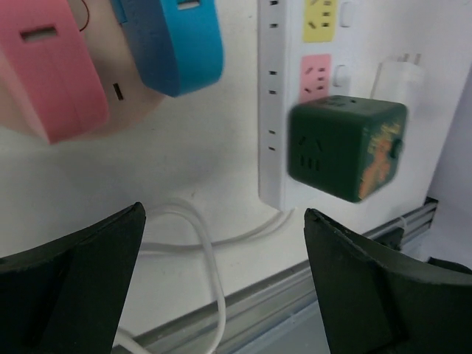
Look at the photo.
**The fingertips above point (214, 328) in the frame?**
yes

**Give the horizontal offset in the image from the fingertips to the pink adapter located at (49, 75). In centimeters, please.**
left by 3.5 centimeters

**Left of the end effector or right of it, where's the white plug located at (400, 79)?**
right

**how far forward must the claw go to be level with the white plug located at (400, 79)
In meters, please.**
0.192 meters

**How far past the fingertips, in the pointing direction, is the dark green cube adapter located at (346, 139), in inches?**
1.7 inches

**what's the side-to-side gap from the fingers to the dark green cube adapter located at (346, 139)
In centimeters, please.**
right by 7.1 centimeters

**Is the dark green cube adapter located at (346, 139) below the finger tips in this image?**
no

